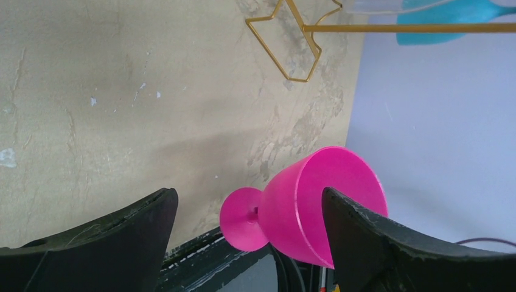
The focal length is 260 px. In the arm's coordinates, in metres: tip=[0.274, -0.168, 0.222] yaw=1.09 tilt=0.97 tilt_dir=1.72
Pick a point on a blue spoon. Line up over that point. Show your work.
Blue spoon: pixel (459, 11)
Where the gripper would land: (102, 130)
Offset right in the image ~ 0.376 m
Offset up in the image ~ 0.136 m
Image right, in the arm's axes = (cos(yaw), sin(yaw)) = (cos(1.09), sin(1.09)) = (0.462, 0.887)
Image up, in the arm's axes = (-sin(yaw), cos(yaw)) = (-0.887, 0.462)
Move = offset right * image right + offset up * image up = 0.376 * (0.462, 0.887) + 0.136 * (-0.887, 0.462) = (0.053, 0.396) m
Target = tip + move = (0.274, -0.168) + (0.053, 0.396) = (0.327, 0.228) m
Length of the move = sqrt(0.053**2 + 0.396**2) = 0.400 m
Lined up to begin with (within 0.02 m)? 0.400 >= 0.02, so no
